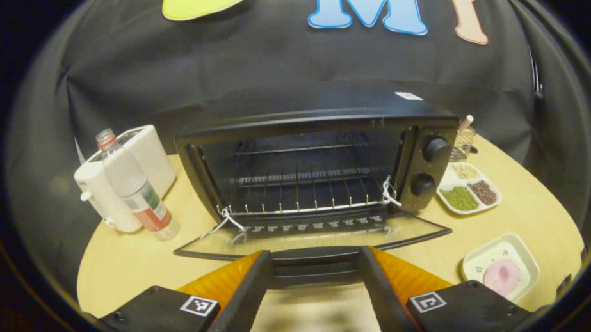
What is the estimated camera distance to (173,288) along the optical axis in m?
0.217

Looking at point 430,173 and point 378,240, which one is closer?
point 430,173

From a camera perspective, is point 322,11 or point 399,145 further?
point 322,11

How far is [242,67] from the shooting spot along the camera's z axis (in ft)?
1.493

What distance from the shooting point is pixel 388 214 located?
0.976 ft

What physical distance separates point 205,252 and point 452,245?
0.390 meters

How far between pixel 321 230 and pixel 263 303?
151mm

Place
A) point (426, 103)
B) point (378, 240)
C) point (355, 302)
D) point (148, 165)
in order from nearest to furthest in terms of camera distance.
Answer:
point (355, 302) < point (426, 103) < point (378, 240) < point (148, 165)

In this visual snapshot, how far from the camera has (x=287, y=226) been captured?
0.304 metres

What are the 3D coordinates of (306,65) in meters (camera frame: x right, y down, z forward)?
(0.024, -0.290, 0.463)

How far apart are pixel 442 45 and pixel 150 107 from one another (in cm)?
92.1

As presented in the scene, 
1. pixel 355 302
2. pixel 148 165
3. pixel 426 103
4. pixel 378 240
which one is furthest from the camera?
pixel 148 165

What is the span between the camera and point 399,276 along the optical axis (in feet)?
0.302

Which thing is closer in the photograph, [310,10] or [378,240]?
[378,240]

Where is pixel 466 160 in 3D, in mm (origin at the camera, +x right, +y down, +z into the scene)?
(432, -11, 386)

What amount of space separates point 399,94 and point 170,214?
0.452 metres

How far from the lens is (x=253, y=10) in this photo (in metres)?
0.363

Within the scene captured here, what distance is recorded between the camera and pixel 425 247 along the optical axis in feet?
0.785

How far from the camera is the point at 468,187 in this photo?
301 millimetres

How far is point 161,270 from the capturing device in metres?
0.244

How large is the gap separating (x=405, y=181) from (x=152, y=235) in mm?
458

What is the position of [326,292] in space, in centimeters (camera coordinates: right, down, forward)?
(3.6, 18.3, 21.1)

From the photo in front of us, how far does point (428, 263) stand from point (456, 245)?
6.5cm
